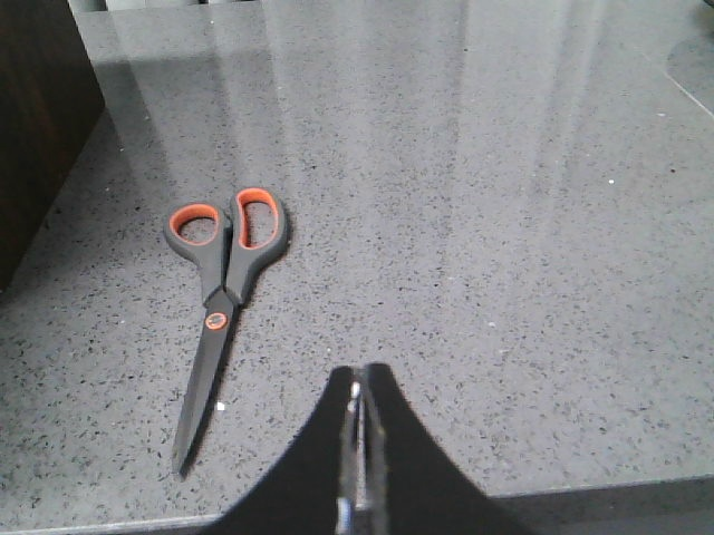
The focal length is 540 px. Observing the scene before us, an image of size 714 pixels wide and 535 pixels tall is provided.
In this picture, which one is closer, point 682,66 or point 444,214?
point 444,214

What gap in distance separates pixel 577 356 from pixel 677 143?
0.232 m

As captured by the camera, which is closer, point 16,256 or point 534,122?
point 16,256

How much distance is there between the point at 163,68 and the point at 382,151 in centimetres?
27.0

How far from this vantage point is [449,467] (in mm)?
77

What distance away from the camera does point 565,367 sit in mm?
271

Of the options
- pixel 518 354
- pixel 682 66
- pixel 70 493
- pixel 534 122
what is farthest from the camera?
pixel 682 66

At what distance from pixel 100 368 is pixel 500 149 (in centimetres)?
30.7

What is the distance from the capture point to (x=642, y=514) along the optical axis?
0.763 ft

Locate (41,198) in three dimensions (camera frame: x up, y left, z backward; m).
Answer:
(0.038, 0.216, -0.372)

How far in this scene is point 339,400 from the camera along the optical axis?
9.5 centimetres

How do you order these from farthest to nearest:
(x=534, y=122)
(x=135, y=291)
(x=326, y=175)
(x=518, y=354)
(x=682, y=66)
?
(x=682, y=66)
(x=534, y=122)
(x=326, y=175)
(x=135, y=291)
(x=518, y=354)

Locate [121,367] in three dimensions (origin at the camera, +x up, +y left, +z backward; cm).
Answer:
(-5.7, 12.3, -28.3)

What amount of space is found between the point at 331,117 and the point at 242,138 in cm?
7.7

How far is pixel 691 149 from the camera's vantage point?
406 mm

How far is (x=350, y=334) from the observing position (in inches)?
11.47

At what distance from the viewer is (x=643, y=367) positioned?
0.270 m

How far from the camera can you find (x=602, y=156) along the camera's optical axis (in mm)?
405

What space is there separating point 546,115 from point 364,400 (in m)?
0.412

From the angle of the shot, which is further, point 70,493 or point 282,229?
point 282,229

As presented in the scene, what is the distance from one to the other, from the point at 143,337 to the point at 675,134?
0.404 metres

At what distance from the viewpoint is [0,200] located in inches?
12.91

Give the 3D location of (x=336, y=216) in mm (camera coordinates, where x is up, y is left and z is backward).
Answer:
(26, 17, -366)
